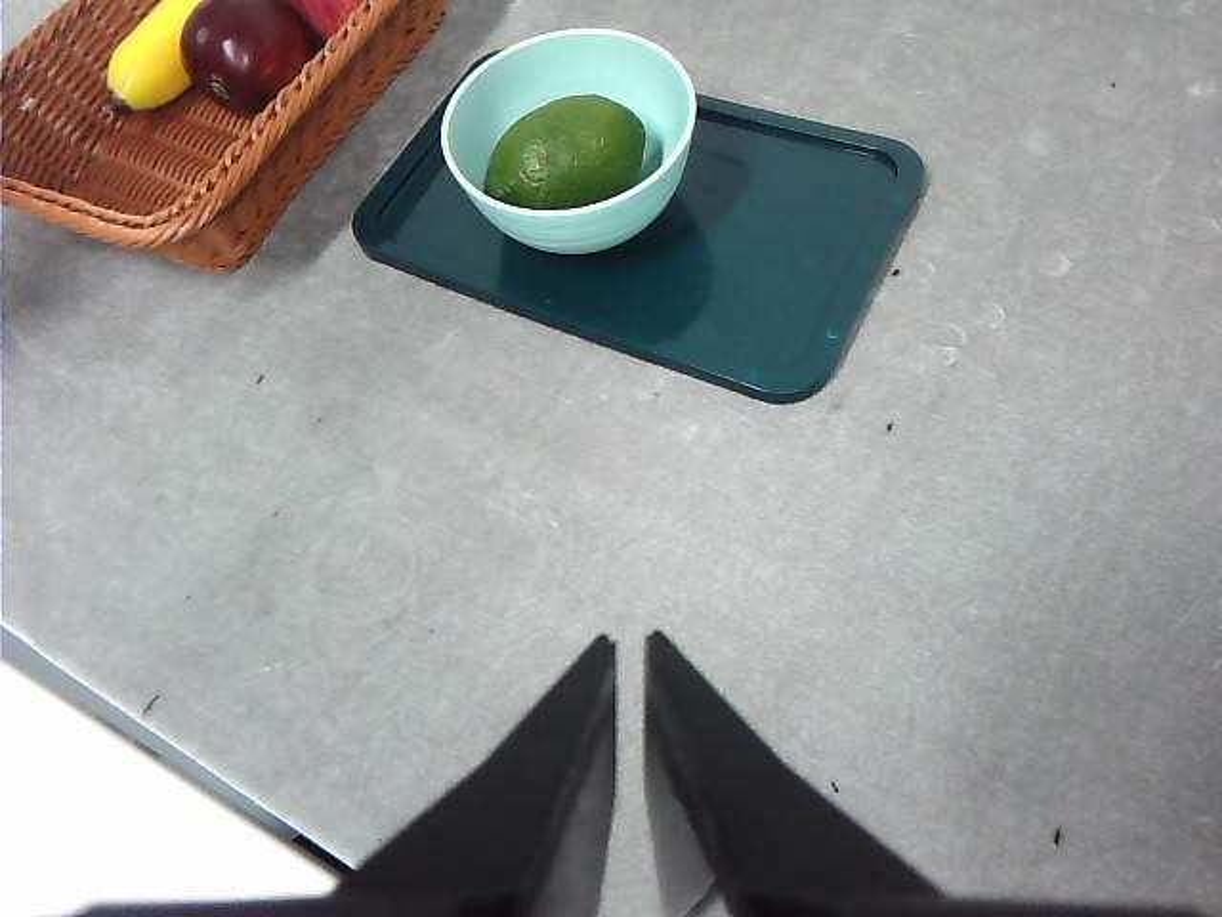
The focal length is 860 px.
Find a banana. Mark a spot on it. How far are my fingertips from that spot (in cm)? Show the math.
Where the fingertips would meet: at (633, 663), depth ≈ 12.3 cm
Banana: at (146, 75), depth ≈ 47.9 cm
Forward = object depth − fingertip depth = 47.9 − 12.3 = 35.6 cm
Right of the fingertips ≈ -26.7 cm
Down from the fingertips ≈ -24.1 cm
Total distance = √(forward² + right² + down²) = √(35.6² + (-26.7)² + (-24.1)²) = 50.6 cm
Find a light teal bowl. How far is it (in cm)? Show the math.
Location: (625, 67)
Edge pixels: (446, 113), (683, 161)
Size in the image = √((683 − 446)² + (161 − 113)²) = 242 px
Physical size ≈ 11.3 cm
Depth = focal length × physical size ÷ size in the image = 860 × 11.3 ÷ 242 = 40.2 cm
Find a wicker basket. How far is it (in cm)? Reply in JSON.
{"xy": [117, 191], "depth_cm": 48.8}
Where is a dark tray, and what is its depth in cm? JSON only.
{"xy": [745, 287], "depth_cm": 41.2}
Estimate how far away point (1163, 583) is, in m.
0.33
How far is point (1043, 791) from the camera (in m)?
0.30
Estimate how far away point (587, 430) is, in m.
0.39
